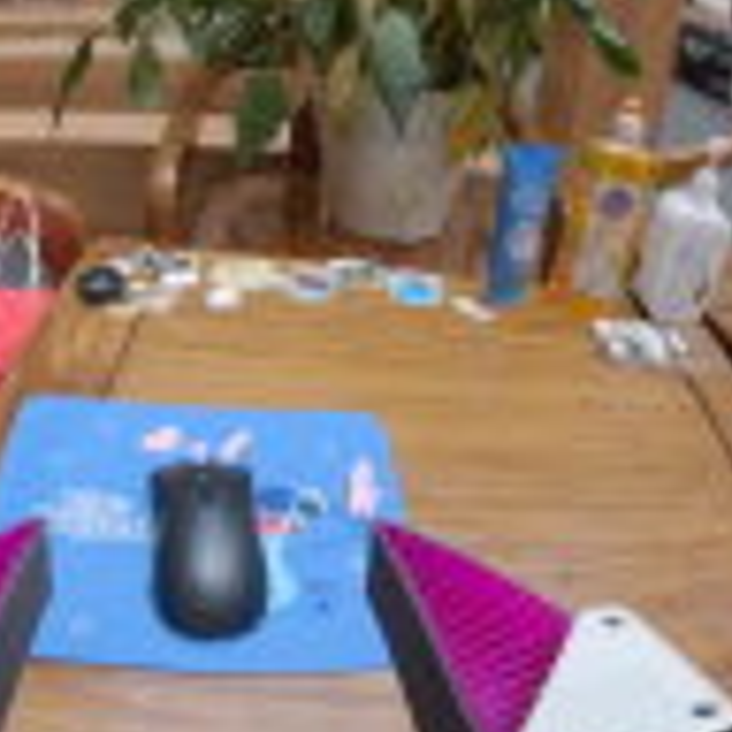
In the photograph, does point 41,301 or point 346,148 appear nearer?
point 41,301

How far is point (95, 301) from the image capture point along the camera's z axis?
0.548 m

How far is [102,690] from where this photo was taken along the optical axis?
11.19 inches

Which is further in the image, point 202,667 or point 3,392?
point 3,392

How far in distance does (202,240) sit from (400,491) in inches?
30.08

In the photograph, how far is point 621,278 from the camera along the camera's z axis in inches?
25.39

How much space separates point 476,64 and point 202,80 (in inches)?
18.45

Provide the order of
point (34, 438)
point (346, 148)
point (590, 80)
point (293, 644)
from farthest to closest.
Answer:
point (590, 80) → point (346, 148) → point (34, 438) → point (293, 644)

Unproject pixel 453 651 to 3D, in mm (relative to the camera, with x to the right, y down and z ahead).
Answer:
(18, 51, 112)

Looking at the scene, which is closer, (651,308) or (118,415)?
(118,415)

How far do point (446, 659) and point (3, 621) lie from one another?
0.084 meters

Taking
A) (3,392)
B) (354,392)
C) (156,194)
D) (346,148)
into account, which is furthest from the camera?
(346,148)

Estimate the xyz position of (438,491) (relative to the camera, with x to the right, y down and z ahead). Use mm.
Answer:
(51, 84, 443)

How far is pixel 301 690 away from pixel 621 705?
0.845ft

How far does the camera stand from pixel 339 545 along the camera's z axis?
0.390 m

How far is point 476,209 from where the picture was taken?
1291mm

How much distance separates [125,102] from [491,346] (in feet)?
5.555

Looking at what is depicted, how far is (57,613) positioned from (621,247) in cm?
57.2

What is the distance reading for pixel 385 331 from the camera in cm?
59.2

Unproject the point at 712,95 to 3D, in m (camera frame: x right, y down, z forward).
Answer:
(3.867, -2.618, 5.926)

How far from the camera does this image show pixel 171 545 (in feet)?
1.066

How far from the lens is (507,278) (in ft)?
2.133

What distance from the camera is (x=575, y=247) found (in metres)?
0.636
